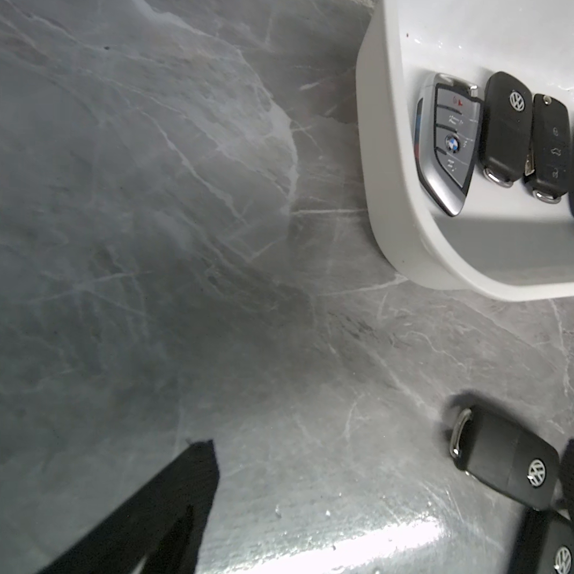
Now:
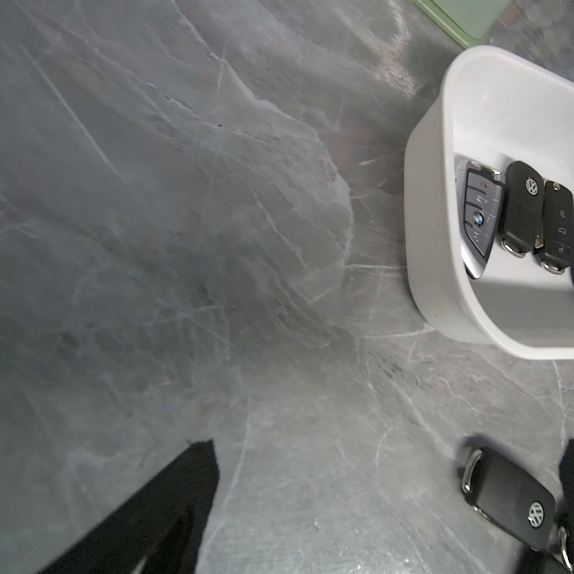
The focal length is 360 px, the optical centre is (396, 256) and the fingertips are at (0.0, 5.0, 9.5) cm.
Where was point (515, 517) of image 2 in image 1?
[513, 477]
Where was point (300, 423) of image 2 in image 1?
[248, 401]
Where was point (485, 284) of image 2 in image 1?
[465, 221]
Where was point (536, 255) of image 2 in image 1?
[526, 183]
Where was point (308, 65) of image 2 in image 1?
out of view
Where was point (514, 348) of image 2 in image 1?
[502, 292]
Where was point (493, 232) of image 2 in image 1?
[473, 158]
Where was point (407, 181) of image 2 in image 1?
[360, 104]
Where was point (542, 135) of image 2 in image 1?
[527, 37]
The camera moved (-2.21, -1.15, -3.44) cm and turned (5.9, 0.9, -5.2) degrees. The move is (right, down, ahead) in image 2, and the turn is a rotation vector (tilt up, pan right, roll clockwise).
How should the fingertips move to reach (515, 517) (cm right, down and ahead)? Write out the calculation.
In image 1: (513, 477)
Lens distortion: small, but non-square pixels can throw off triangulation
Depth: about 20.5 cm
Right of the camera: about 6.8 cm
Down from the camera: about 14.0 cm
From the fingertips = (right, down, depth) - fingertips = (6.8, 14.0, 20.5) - (0.0, 5.0, 9.5) = (6.8, 9.0, 11.0) cm
Would closing now pinch that exact spot? no
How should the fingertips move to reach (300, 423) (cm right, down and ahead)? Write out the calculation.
In image 1: (248, 401)
Lens distortion: small
Without the rotation = (248, 401) rotated by (-5.9, -0.9, 5.2) degrees = (219, 432)
Disparity in x = 219 - 300 = -81 px
Pixels from centre = 219 - 396 = -177 px
Depth = (focal length * move right - pixels from centre * move ahead) / disparity = (360 * (-2.21) - (-177) * (-3.44)) / (-81) = (-795.6 - 608.88) / (-81) = -1404.48 / (-81) = 17.3 cm
Right of the camera: about -4.6 cm
Down from the camera: about 7.5 cm
From the fingertips = (right, down, depth) - fingertips = (-4.6, 7.5, 17.3) - (0.0, 5.0, 9.5) = (-4.6, 2.5, 7.8) cm
Would closing now pinch that exact spot? no
